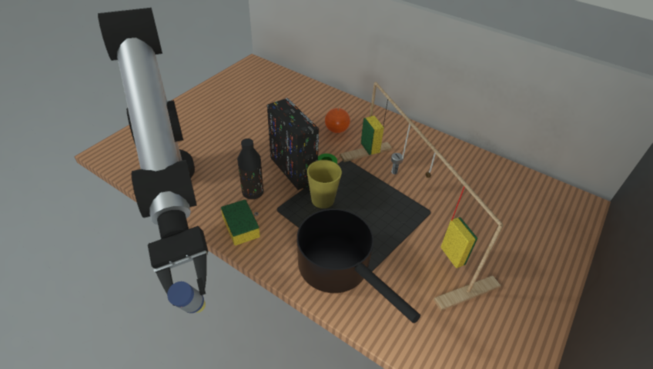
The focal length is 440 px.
What distance is there between the box located at (292, 141) and the bottle located at (250, 171), in cm?
As the crow flies, the box located at (292, 141) to the bottle located at (250, 171) is 12.8 centimetres.
What's the z-distance of pixel (472, 218) from the camera, in cm?
From the look of it, pixel (472, 218) is 115.8 centimetres from the camera.
How far is pixel (494, 281) from me, looking through this camera, in cm?
From the lens, pixel (494, 281) is about 100.9 centimetres away.
Find the distance between the box located at (292, 141) and the camera. Give it in cm.
Measured from the camera, the box located at (292, 141) is 110.7 centimetres away.
How far back from the lens is the bottle located at (250, 171), in cm?
Relative to the camera, the bottle located at (250, 171) sits at a depth of 110.3 centimetres.
What depth would a depth sensor at the camera report for the pot located at (341, 250), in cm?
The depth of the pot located at (341, 250) is 106.2 centimetres.
In terms of distance to the camera, which is greater: pixel (132, 10) or the cup located at (323, 174)?
Out of pixel (132, 10) and the cup located at (323, 174), the one further from the camera is the cup located at (323, 174).
